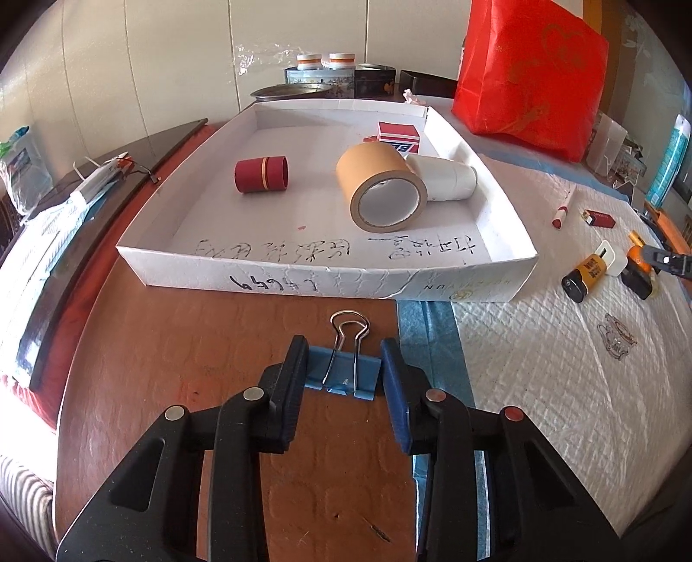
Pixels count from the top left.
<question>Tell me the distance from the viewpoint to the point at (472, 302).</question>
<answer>14 centimeters</answer>
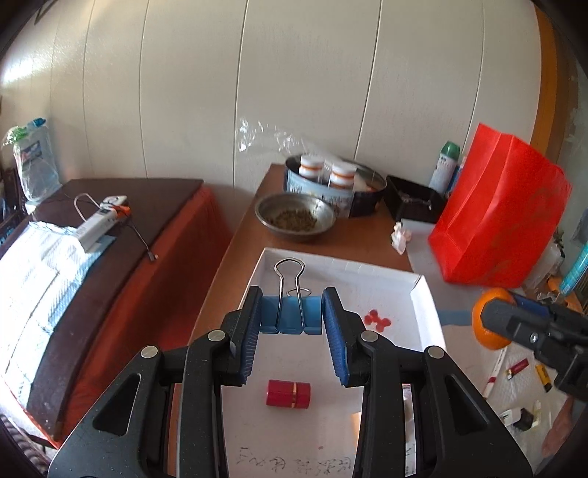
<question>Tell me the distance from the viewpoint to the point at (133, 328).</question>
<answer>34 centimeters</answer>
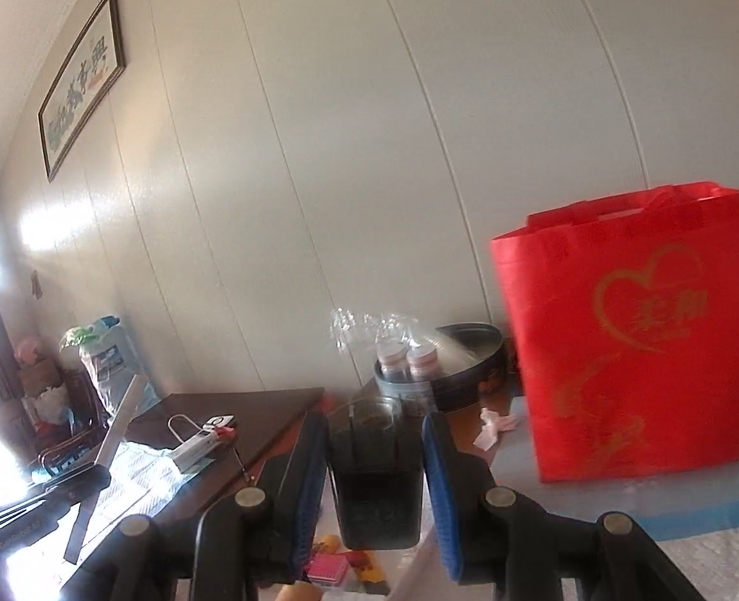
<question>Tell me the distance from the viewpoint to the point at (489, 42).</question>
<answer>64 centimeters</answer>
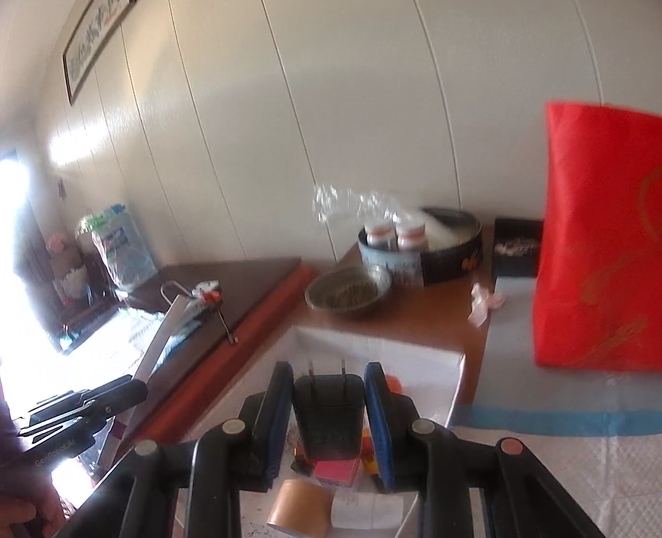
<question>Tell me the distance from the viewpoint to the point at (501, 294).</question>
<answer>42 centimeters</answer>
